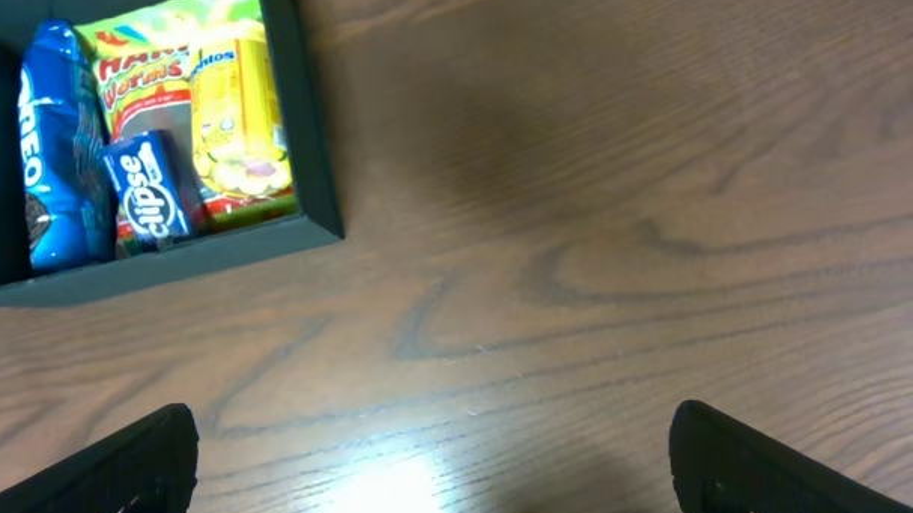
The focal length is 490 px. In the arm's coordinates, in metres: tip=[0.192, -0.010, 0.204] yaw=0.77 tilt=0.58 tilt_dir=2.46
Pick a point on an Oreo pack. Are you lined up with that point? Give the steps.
Oreo pack: at (59, 116)
Where the gripper would land: (455, 368)
Gap right in the image ≈ -0.253 m
Gap up in the image ≈ 0.158 m
Image right, in the arm's axes = (cos(yaw), sin(yaw)) = (cos(0.77), sin(0.77)) = (0.718, 0.696)
Image up, in the arm's axes = (-sin(yaw), cos(yaw)) = (-0.696, 0.718)
Move = gap right × image right + gap up × image up = -0.253 × (0.718, 0.696) + 0.158 × (-0.696, 0.718) = (-0.292, -0.063) m
New position = tip + move = (0.192, -0.010) + (-0.292, -0.063) = (-0.100, -0.073) m
Length of the move = √((-0.292)² + (-0.063)²) = 0.299 m
Lined up (within 0.02 m)? 0.299 ≥ 0.02, so no
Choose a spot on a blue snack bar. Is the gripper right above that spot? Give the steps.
Blue snack bar: at (155, 226)
Where the gripper would land: (455, 368)
Gap right in the image ≈ -0.177 m
Gap up in the image ≈ 0.084 m
Image right, in the arm's axes = (cos(yaw), sin(yaw)) = (cos(0.77), sin(0.77)) = (0.718, 0.696)
Image up, in the arm's axes = (-sin(yaw), cos(yaw)) = (-0.696, 0.718)
Move = gap right × image right + gap up × image up = -0.177 × (0.718, 0.696) + 0.084 × (-0.696, 0.718) = (-0.186, -0.063) m
New position = tip + move = (0.192, -0.010) + (-0.186, -0.063) = (0.006, -0.073) m
Length of the move = √((-0.186)² + (-0.063)²) = 0.196 m
Lined up (within 0.02 m)? 0.196 ≥ 0.02, so no
